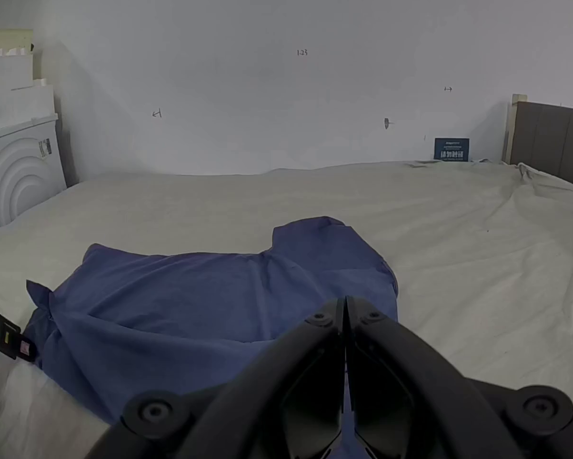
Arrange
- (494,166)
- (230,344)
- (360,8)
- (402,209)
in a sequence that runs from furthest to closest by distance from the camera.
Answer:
(494,166) → (360,8) → (402,209) → (230,344)

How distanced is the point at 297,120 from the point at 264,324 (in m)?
0.856

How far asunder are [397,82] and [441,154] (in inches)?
14.84

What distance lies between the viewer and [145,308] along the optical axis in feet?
1.307

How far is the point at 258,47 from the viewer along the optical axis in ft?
2.912

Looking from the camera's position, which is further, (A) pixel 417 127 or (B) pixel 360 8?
(A) pixel 417 127

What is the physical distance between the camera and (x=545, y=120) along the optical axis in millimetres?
606

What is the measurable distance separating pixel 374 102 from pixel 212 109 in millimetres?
663

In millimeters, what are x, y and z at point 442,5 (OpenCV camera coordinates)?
(591, -900, 696)

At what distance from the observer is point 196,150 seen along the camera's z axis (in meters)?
1.109

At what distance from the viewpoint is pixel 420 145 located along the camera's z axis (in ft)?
3.276

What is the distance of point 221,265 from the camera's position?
1.609ft

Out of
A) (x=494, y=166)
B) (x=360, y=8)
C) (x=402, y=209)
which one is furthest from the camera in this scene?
(x=494, y=166)

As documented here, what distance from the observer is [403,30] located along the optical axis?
783mm

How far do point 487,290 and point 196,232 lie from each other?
1.972 ft

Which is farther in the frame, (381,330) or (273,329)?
(273,329)

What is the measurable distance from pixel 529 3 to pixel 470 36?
45.9 cm

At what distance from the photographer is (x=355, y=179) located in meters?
0.864

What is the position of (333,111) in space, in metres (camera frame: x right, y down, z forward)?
(0.172, -0.459, 0.976)

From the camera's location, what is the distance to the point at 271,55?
89.8cm

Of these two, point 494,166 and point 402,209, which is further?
point 494,166

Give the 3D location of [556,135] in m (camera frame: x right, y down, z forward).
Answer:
(0.920, -0.292, 0.566)

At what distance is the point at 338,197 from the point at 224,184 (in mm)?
425
